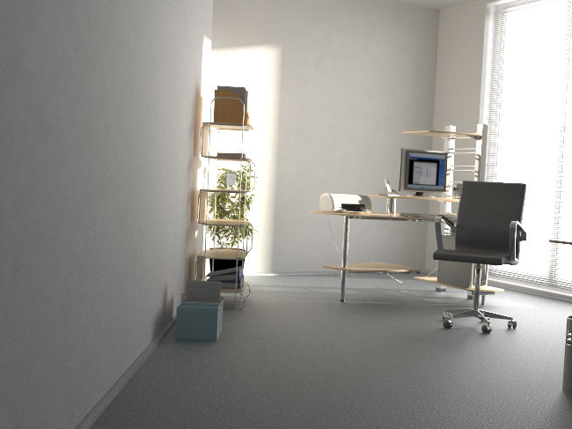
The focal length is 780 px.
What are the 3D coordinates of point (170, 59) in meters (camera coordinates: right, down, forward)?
(-0.68, -0.92, 4.70)

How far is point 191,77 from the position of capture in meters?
5.64

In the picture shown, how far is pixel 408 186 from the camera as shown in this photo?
680 cm

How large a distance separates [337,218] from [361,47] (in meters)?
1.86

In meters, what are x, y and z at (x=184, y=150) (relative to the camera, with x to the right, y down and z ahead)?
(-0.69, -0.44, 5.45)

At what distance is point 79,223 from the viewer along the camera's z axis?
2.90 metres

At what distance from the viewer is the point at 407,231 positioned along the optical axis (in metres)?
8.77

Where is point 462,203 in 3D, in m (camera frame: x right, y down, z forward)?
(1.33, -0.09, 5.81)

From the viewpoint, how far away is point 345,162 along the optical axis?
836 centimetres

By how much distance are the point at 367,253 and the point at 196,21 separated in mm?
3662

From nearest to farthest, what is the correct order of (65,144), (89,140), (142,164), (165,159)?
(65,144)
(89,140)
(142,164)
(165,159)

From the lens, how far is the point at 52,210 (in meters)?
2.57

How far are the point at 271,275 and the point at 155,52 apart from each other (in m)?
4.12

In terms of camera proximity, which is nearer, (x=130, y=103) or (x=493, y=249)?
(x=130, y=103)

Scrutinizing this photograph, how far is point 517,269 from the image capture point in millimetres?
7636

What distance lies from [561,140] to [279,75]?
9.37 feet

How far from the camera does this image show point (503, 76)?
8.07m

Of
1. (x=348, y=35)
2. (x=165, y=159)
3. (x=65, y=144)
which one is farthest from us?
(x=348, y=35)

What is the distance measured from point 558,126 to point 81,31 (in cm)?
561

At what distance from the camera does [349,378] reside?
3.93 metres

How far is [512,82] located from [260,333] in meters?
4.25

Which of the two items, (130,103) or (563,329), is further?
(563,329)
